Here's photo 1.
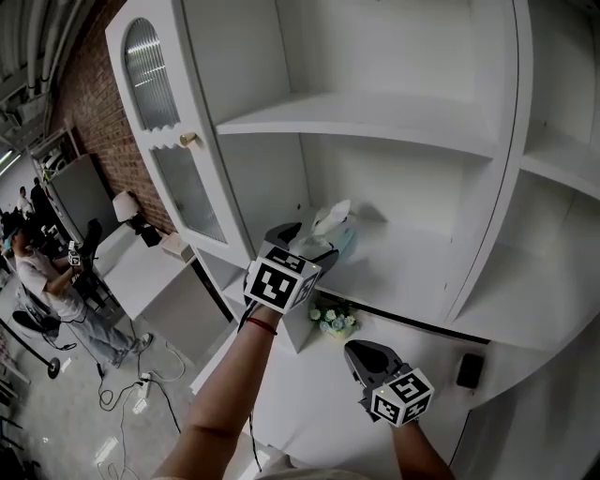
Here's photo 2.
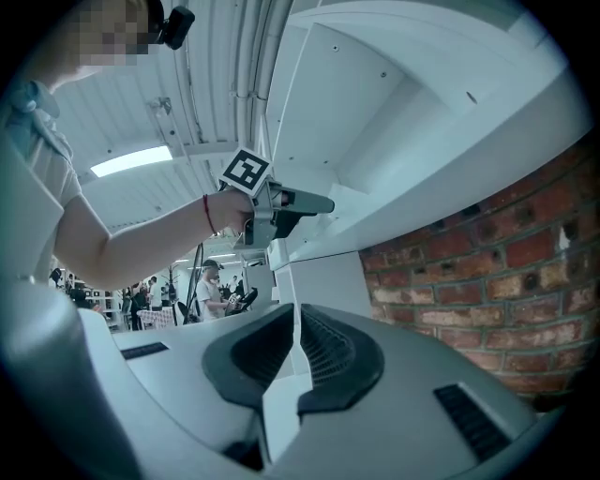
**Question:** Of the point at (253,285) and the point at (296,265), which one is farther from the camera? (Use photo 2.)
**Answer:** The farther one is the point at (253,285).

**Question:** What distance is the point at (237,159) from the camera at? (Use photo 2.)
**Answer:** It's roughly 18.7 cm from the lens.

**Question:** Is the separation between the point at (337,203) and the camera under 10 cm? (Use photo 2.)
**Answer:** nope

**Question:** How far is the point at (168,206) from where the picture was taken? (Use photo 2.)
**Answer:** I'd estimate 231.5 cm.

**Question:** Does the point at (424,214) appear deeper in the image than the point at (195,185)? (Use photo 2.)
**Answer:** nope

